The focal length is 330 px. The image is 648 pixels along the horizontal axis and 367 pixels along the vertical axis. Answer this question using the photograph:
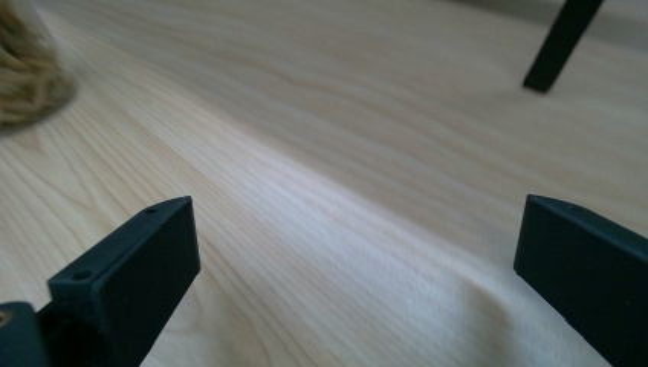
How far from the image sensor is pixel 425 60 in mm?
272

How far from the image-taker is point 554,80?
0.237m

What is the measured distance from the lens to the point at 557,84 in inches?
9.95

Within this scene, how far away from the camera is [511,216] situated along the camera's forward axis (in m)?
0.168

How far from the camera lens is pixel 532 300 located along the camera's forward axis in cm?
13.8

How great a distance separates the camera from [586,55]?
0.927 feet

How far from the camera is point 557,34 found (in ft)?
0.733
